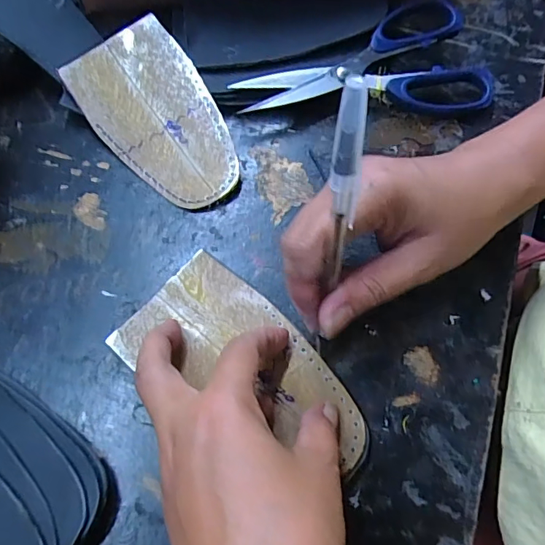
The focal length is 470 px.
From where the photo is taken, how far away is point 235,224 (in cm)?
31.5

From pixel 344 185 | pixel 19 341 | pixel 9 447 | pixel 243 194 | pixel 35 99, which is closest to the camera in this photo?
pixel 344 185

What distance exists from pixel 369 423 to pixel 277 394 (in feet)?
0.173

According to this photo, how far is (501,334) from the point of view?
27.4cm

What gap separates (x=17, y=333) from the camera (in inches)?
11.17

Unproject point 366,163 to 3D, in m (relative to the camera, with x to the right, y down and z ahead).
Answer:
(0.043, -0.050, 0.217)

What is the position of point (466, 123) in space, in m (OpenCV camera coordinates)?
(0.145, -0.111, 0.351)

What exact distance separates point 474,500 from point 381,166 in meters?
0.175

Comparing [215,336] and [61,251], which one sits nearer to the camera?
[215,336]

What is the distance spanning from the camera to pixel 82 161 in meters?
0.341

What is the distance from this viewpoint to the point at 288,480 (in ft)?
0.555

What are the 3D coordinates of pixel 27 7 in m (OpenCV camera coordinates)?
(-0.185, -0.200, 0.365)

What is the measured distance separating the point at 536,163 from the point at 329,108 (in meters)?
0.160

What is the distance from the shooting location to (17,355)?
0.277 m

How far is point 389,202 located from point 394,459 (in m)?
0.137

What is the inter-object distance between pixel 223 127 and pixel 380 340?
0.607 feet

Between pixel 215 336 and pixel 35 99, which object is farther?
pixel 35 99

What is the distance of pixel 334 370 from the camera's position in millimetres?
268

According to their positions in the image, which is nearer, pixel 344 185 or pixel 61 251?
pixel 344 185

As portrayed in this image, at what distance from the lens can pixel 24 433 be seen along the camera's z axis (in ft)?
0.815

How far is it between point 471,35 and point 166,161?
0.901ft

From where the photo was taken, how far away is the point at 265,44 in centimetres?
36.6

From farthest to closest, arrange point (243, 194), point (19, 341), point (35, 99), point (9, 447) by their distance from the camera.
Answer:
point (35, 99), point (243, 194), point (19, 341), point (9, 447)
